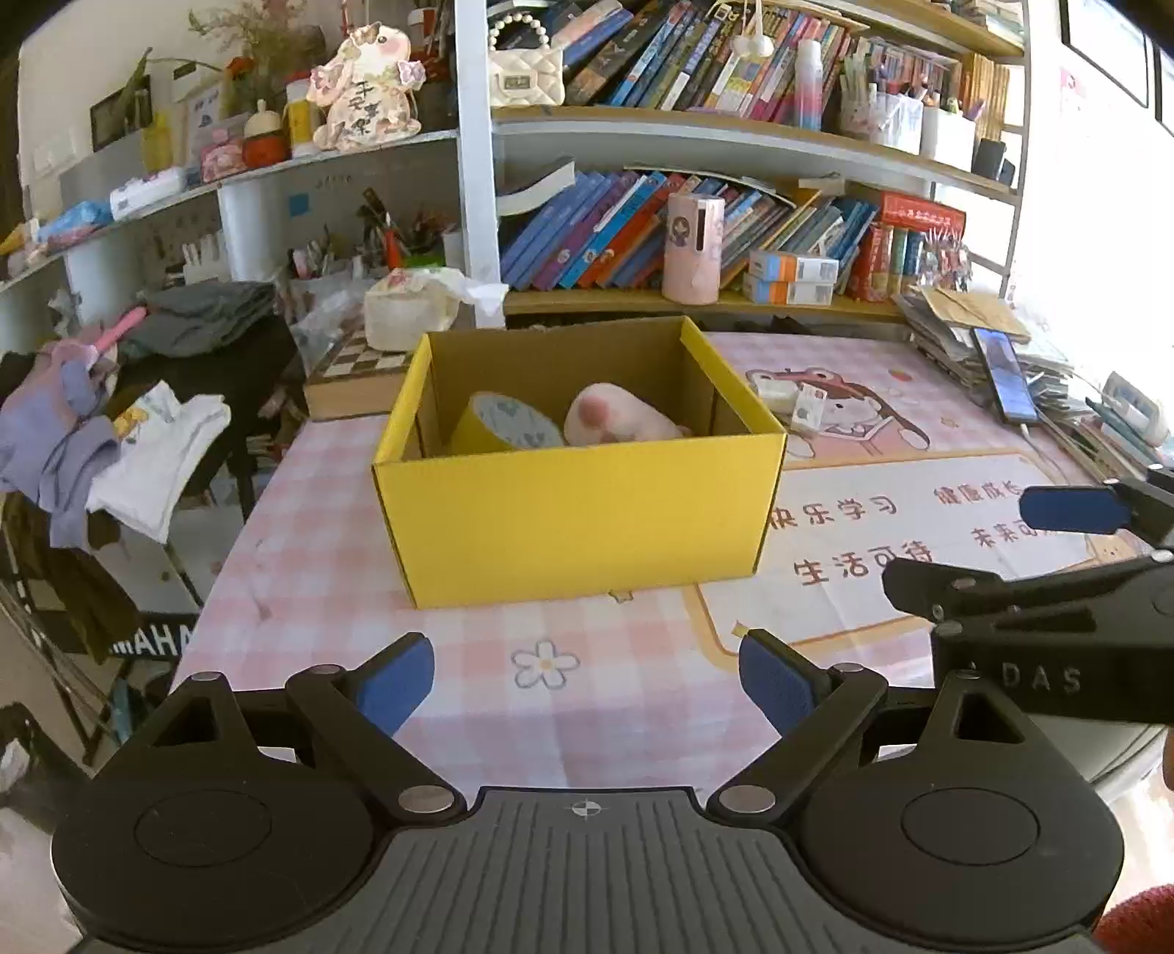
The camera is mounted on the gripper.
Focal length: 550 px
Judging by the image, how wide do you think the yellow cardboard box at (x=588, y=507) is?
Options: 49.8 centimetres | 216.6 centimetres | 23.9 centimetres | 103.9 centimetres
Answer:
23.9 centimetres
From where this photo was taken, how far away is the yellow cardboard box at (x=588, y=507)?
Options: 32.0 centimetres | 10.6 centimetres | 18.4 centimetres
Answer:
32.0 centimetres
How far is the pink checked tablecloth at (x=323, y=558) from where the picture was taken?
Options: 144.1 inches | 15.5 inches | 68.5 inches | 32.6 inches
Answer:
15.5 inches
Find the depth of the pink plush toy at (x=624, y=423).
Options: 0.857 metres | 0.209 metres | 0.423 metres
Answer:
0.423 metres
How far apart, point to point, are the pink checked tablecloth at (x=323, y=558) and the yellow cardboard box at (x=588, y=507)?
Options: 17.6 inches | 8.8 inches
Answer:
8.8 inches
